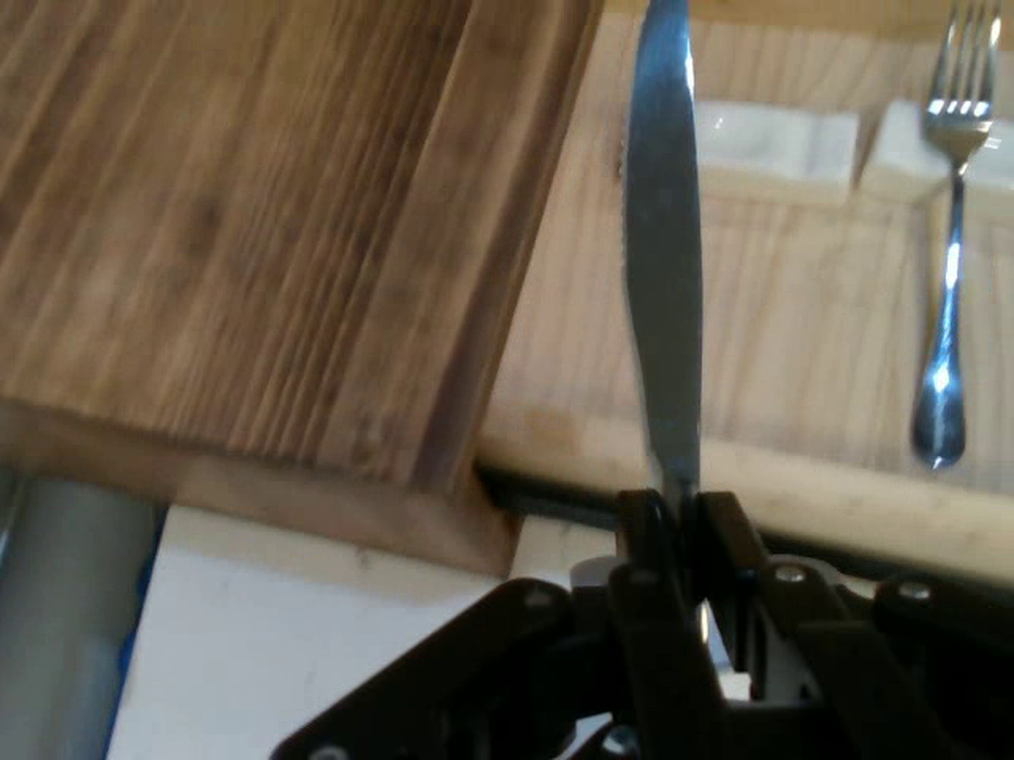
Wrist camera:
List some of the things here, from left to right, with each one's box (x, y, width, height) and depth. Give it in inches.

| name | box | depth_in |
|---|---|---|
| brown wooden board | [0, 0, 599, 572] | 14.2 |
| light wooden tray | [480, 3, 534, 580] | 17.0 |
| silver fork | [913, 0, 88, 469] | 17.0 |

